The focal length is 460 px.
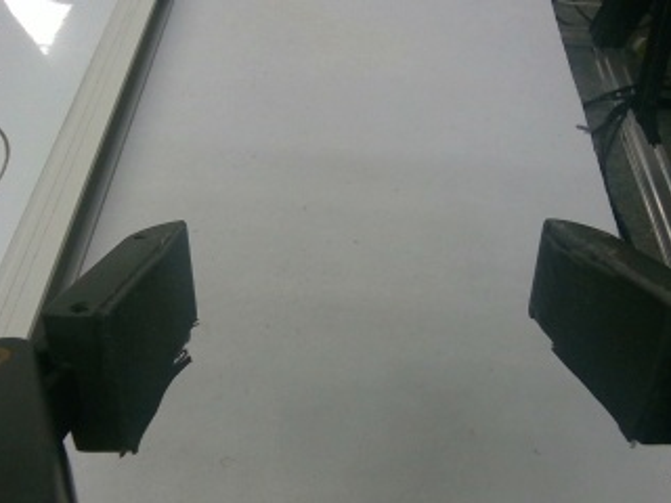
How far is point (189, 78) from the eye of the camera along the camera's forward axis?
190 mm

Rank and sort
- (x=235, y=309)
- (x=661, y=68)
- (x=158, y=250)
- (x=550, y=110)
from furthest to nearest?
(x=661, y=68) > (x=550, y=110) > (x=235, y=309) > (x=158, y=250)

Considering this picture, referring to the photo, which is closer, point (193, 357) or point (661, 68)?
point (193, 357)

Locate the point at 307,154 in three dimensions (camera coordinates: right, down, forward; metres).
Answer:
(-0.011, -0.037, 0.173)

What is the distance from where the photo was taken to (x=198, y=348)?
135 mm

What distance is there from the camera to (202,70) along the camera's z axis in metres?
0.193

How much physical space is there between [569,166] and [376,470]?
0.435 feet

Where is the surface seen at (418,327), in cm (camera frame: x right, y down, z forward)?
(2.6, 2.4, 14.1)

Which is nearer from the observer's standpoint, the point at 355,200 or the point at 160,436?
the point at 160,436

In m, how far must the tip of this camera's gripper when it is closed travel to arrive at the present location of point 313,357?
0.037

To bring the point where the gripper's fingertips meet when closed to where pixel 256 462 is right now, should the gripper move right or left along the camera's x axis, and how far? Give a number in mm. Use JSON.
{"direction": "left", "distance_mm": 29}

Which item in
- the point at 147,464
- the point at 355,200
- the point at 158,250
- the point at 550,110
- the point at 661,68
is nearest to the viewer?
the point at 158,250

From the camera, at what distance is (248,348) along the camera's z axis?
136 mm

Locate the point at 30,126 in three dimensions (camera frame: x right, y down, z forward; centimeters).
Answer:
(-11.2, -4.6, 16.5)

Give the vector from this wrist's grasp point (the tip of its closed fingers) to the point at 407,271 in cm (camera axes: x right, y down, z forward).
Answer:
(1.6, 0.0, 3.8)

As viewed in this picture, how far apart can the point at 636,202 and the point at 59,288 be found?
1221mm

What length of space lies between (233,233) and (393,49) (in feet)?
0.380

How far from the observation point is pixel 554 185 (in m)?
0.171

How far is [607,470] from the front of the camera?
0.123 metres

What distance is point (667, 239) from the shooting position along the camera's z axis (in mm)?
1013

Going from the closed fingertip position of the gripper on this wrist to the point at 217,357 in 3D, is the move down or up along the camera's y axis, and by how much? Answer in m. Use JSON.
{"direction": "down", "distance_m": 0.025}

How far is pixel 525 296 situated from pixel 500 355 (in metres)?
0.023

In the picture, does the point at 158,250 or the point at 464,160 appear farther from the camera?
the point at 464,160

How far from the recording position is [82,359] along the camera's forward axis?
6.5 centimetres

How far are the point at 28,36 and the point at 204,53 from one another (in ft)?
0.239

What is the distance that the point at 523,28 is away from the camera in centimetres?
21.6

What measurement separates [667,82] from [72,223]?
1.504m
